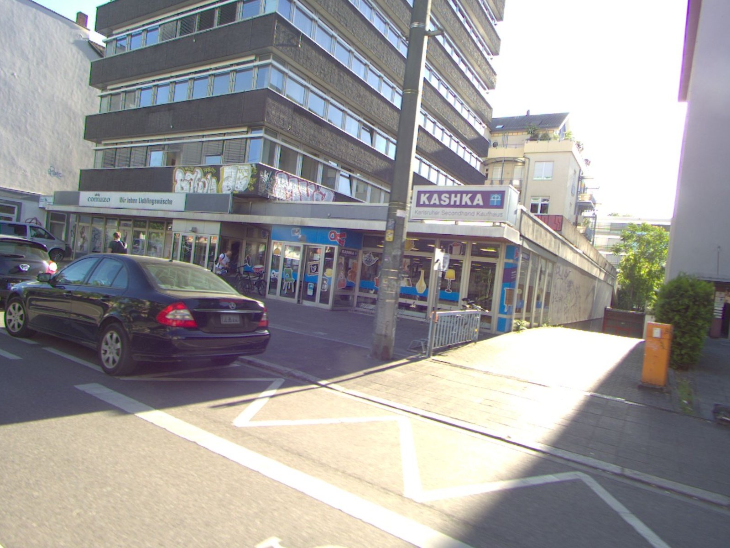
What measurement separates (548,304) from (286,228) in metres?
11.2

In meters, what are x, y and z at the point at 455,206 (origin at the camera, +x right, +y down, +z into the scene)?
(2.67, -1.91, 13.15)

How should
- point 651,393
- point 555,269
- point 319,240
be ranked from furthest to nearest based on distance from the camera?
point 555,269 → point 319,240 → point 651,393

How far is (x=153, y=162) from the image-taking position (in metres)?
24.2

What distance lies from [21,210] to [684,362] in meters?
36.6

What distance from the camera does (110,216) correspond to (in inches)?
996

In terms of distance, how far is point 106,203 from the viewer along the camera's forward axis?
78.8 ft

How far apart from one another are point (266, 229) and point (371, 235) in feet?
18.1

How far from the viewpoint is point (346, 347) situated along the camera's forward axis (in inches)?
386

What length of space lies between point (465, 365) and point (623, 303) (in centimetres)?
4599

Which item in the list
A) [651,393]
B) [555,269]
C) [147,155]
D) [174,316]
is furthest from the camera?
[147,155]

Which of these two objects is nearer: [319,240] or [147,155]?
[319,240]

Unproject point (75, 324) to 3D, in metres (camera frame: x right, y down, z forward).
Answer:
(-3.82, 0.65, 6.14)

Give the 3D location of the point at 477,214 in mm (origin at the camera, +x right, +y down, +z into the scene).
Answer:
(3222, -1638, 12767)

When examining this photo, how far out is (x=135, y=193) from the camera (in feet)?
73.8

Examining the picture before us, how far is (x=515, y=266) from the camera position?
45.3ft

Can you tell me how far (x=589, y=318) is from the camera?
3031cm

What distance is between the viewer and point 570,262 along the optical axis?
69.8 ft

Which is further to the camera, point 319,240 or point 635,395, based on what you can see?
point 319,240

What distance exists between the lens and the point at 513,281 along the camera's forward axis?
13.8 metres

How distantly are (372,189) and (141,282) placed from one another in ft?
81.8

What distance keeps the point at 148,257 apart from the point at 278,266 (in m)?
10.6

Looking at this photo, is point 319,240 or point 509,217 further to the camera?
point 319,240
